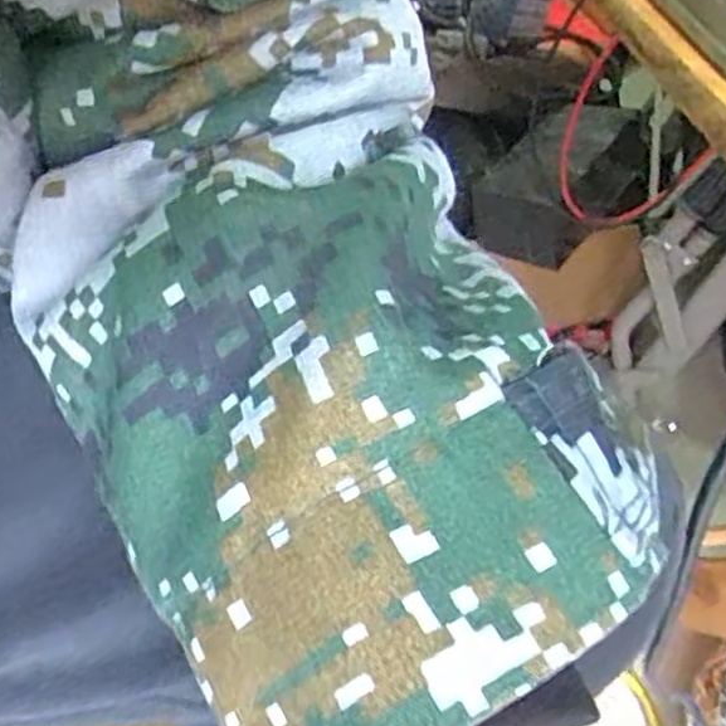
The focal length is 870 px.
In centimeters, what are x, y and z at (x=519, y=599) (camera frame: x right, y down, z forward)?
(3.0, 4.6, 16.5)

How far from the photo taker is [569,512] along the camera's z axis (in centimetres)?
17.6

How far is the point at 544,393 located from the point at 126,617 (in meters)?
0.15

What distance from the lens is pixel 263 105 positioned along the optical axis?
22.4cm

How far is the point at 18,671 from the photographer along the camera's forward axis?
266 mm

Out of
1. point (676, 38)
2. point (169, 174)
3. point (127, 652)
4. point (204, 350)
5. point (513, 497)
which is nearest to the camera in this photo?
point (513, 497)

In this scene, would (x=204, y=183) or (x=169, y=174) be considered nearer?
(x=204, y=183)

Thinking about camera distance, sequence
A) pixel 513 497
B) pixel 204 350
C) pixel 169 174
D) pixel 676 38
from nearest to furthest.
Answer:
pixel 513 497 → pixel 204 350 → pixel 169 174 → pixel 676 38

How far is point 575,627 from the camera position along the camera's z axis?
0.16 metres

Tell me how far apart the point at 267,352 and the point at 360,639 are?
0.06 meters

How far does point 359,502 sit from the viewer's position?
17.2 centimetres

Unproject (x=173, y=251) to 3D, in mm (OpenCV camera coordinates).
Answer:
(-43, -25, 198)

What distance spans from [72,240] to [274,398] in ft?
0.27

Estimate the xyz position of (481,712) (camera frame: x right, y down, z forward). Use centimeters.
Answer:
(2.1, 6.3, 15.5)

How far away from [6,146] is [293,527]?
131 mm

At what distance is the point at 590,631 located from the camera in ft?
0.54

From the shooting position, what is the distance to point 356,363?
176 millimetres

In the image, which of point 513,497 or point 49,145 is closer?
point 513,497

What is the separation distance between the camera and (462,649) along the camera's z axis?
0.525 feet

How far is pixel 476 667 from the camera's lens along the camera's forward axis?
0.16 m

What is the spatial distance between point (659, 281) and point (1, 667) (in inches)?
26.10

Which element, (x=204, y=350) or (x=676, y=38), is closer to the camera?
(x=204, y=350)

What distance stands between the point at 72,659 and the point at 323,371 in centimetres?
14.7
